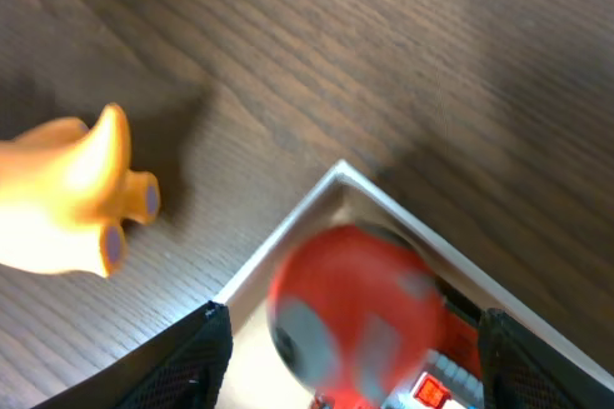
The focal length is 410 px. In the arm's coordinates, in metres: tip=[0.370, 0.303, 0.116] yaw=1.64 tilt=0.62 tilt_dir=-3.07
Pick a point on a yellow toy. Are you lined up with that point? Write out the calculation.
Yellow toy: at (59, 179)
Spot straight below the gripper: (351, 326)
Error right in the picture ≈ -0.119 m
Error up in the picture ≈ 0.050 m
Picture right, in the arm's axes = (cos(yaw), sin(yaw)) = (cos(1.64), sin(1.64)) = (-0.069, 0.998)
Picture up, in the arm's axes = (-sin(yaw), cos(yaw)) = (-0.998, -0.069)
Move = error right * picture right + error up * picture up = -0.119 * (-0.069, 0.998) + 0.050 * (-0.998, -0.069) = (-0.042, -0.122) m
Target = tip + move = (0.370, 0.303) + (-0.042, -0.122) = (0.328, 0.181) m
Length of the move = sqrt((-0.042)^2 + (-0.122)^2) = 0.129 m
Lined up (within 0.02 m)? 0.129 >= 0.02, so no
